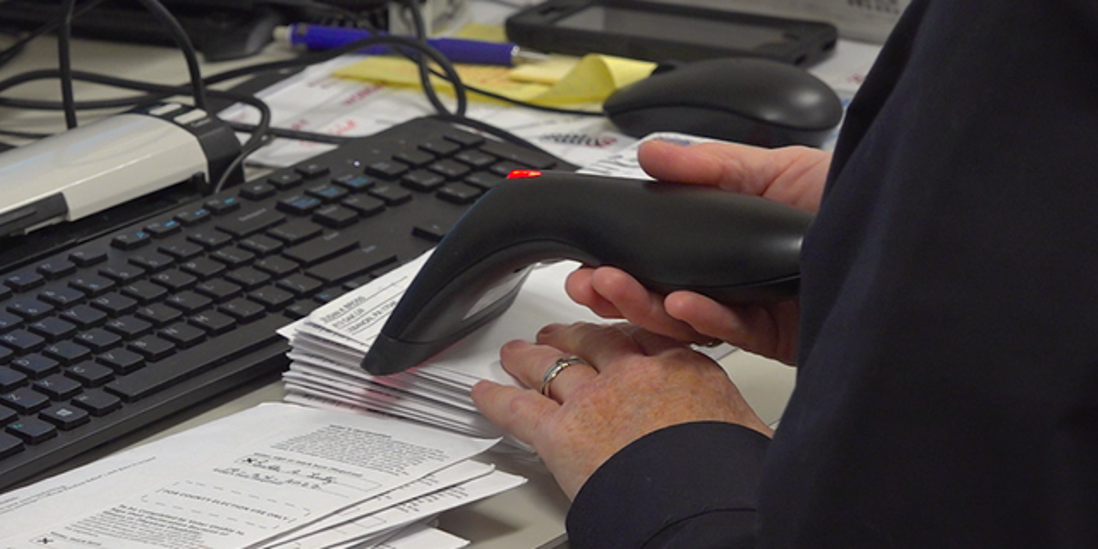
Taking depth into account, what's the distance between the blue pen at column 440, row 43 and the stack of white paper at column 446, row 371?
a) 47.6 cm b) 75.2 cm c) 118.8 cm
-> a) 47.6 cm
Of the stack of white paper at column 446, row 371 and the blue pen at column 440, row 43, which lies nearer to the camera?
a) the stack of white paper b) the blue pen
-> a) the stack of white paper
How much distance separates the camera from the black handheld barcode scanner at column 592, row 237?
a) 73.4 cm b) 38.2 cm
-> a) 73.4 cm
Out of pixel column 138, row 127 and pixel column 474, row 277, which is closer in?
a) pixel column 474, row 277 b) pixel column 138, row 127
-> a) pixel column 474, row 277
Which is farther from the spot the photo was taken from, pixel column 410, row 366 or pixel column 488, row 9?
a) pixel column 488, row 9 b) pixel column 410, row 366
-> a) pixel column 488, row 9
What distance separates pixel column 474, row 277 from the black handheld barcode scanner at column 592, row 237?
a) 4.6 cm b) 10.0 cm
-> a) 4.6 cm
